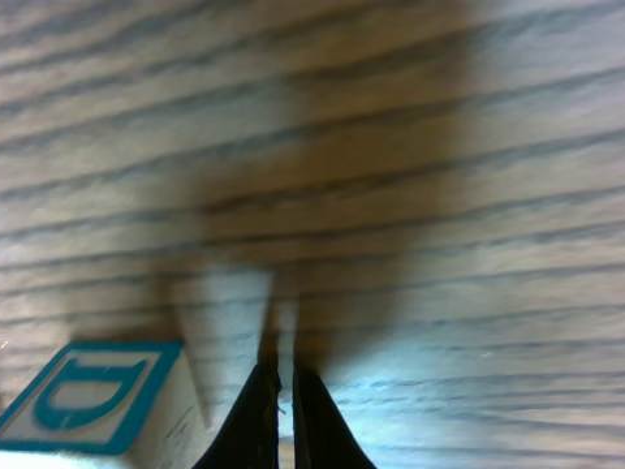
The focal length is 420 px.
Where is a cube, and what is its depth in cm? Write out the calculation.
Pixel: (104, 412)
Edge pixels: (11, 405), (198, 405)
Size in pixels = 198 - 11 = 187 px
True size ≈ 3.7 cm
Distance = focal length * true size / size in pixels = 420 * 3.7 / 187 = 8.3 cm
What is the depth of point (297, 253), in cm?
8.2
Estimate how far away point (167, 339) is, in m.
0.10
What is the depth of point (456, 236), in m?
0.08
